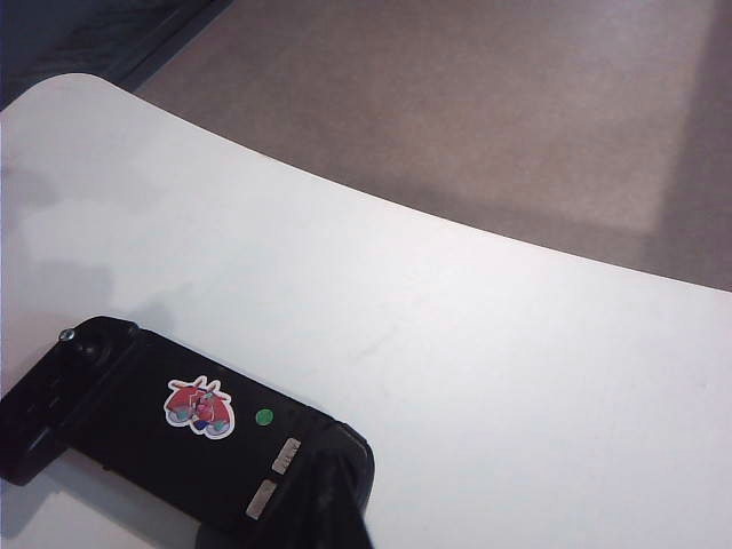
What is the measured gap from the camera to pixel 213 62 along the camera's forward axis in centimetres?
155.9

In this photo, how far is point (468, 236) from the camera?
1.314 ft

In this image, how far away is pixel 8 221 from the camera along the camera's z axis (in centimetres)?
42.5

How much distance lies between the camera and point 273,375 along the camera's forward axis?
34.9cm

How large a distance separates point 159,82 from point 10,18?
1.363 feet

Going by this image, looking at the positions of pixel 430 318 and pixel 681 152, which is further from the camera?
pixel 681 152

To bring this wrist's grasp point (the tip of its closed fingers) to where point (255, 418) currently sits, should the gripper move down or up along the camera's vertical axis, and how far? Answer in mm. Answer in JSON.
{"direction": "down", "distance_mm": 48}

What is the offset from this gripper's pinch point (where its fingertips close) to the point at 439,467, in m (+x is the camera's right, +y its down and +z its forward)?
(0.049, 0.080, 0.219)

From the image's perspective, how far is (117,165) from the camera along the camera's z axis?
1.470 feet

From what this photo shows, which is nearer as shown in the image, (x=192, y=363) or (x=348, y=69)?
(x=192, y=363)

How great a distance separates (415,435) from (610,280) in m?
0.180

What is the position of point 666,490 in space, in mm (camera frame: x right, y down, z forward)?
(170, 126, 302)

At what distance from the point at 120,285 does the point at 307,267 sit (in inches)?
5.48

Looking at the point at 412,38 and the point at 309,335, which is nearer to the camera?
the point at 309,335

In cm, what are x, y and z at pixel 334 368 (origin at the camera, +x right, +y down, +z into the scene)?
(-2.6, 6.5, 35.0)

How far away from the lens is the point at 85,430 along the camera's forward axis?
29.9 centimetres

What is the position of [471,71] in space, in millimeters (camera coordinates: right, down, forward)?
(281, -571, 1481)

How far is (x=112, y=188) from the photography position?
43.6cm

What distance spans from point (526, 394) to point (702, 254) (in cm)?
102.1

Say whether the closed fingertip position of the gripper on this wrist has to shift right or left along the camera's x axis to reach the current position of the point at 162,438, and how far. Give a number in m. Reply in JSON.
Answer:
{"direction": "left", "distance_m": 0.110}

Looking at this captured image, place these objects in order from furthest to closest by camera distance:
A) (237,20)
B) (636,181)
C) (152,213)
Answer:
(237,20) > (636,181) > (152,213)

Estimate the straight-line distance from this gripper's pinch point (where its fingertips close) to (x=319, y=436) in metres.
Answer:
0.205

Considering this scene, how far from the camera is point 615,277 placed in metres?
0.376

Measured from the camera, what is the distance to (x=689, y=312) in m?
0.358

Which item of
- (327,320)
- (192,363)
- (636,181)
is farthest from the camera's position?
(636,181)

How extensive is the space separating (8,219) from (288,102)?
1.117 m

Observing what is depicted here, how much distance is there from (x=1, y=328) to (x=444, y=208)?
988 mm
